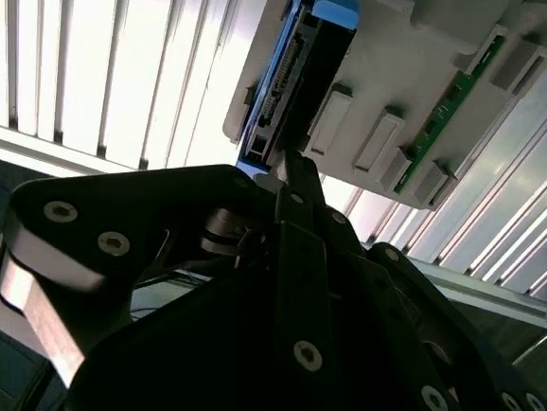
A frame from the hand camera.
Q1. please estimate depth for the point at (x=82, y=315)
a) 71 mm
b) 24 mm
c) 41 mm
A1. a

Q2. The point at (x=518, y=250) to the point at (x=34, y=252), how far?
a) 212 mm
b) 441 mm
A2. b

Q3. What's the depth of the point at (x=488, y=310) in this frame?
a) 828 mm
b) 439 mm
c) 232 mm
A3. b

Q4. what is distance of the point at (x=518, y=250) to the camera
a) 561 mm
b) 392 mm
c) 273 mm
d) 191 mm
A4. b

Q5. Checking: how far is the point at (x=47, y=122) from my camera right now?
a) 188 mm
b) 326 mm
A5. b

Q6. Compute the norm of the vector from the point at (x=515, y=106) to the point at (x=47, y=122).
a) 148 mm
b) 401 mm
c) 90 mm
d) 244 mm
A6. b

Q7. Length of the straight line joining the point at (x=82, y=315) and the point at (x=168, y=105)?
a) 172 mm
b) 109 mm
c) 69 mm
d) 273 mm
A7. d

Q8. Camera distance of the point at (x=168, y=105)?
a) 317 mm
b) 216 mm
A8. a

